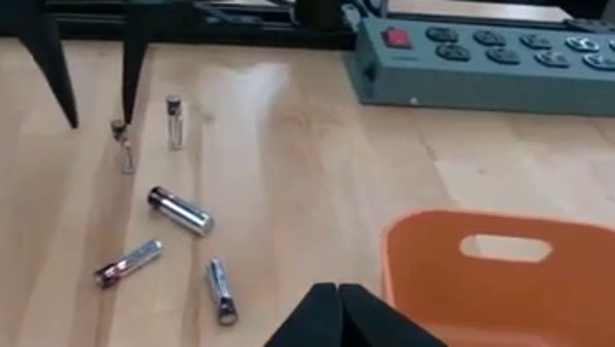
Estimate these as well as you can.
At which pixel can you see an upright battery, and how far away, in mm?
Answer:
(x=125, y=146), 402 millimeters
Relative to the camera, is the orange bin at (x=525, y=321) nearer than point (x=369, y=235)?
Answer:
Yes.
